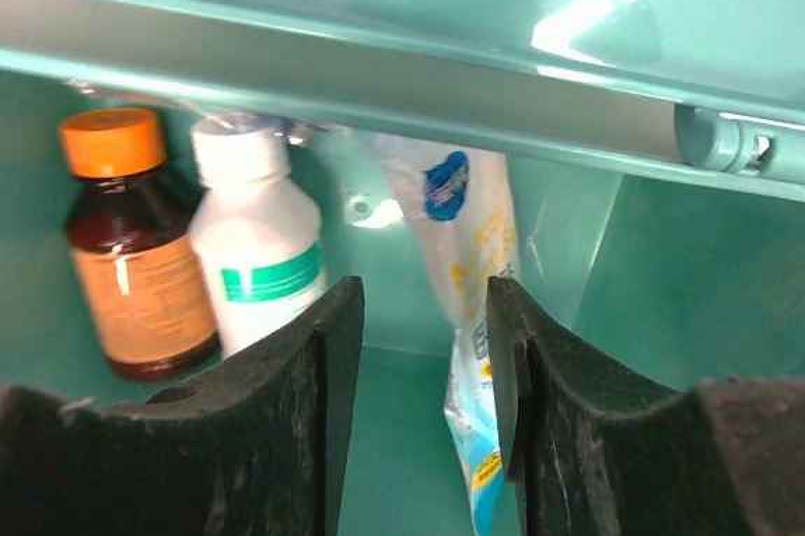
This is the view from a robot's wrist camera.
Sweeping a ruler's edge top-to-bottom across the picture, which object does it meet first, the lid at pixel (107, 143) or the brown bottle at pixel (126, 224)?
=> The lid
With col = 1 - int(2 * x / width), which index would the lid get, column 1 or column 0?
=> Column 1
